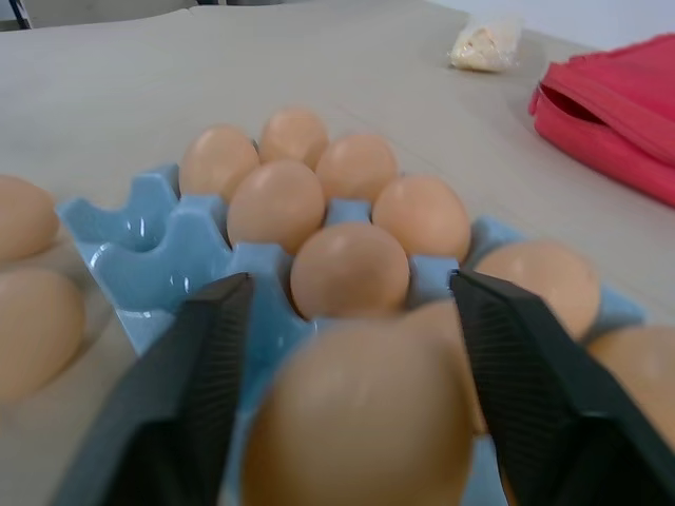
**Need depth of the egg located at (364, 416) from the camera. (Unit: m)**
0.073 meters.

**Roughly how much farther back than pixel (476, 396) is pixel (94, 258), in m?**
0.064 meters.

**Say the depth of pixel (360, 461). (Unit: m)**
0.071 meters.

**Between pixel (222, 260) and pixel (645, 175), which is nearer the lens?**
Pixel (222, 260).

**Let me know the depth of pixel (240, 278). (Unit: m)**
0.097 meters.

